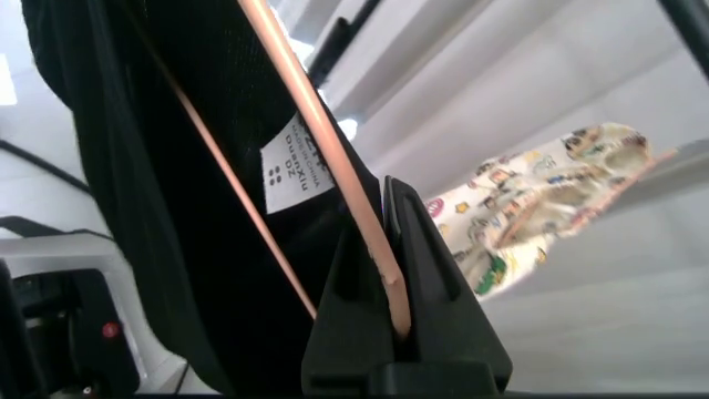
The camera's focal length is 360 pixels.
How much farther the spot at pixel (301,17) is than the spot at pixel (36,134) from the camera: 53.6 centimeters.
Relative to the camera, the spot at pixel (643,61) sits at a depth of 70.1 centimeters.
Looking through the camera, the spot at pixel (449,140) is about 115.5 centimeters away.
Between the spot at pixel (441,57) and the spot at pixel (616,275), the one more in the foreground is the spot at pixel (616,275).
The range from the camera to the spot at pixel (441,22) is 106.9 centimeters.
